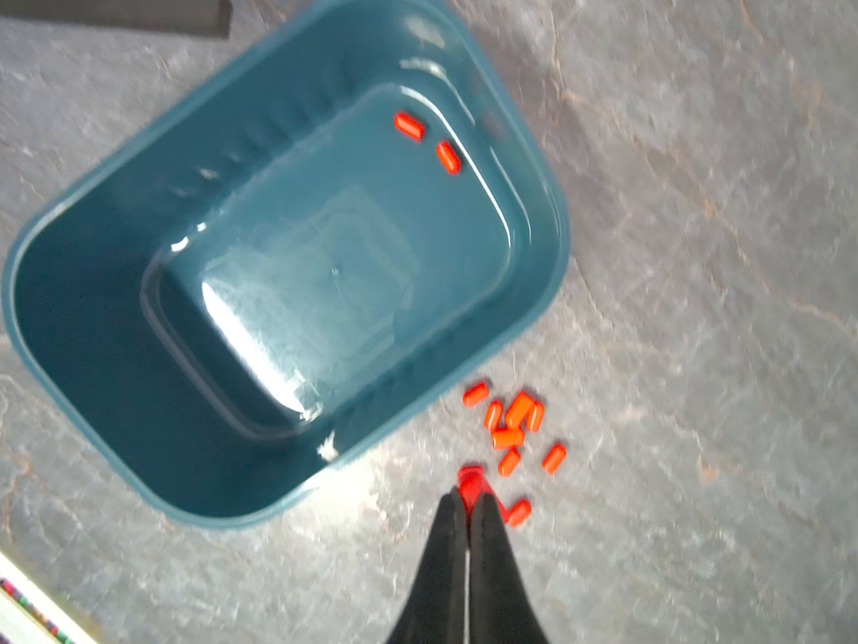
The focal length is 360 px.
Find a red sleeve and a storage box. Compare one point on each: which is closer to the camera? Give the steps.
Red sleeve: at (471, 479), depth ≈ 24.6 cm
Storage box: at (111, 234), depth ≈ 18.2 cm
Comparison: 18.2 < 24.6
Closer: storage box
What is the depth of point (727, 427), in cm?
26.9
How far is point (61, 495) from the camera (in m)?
0.235
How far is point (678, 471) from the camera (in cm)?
26.9
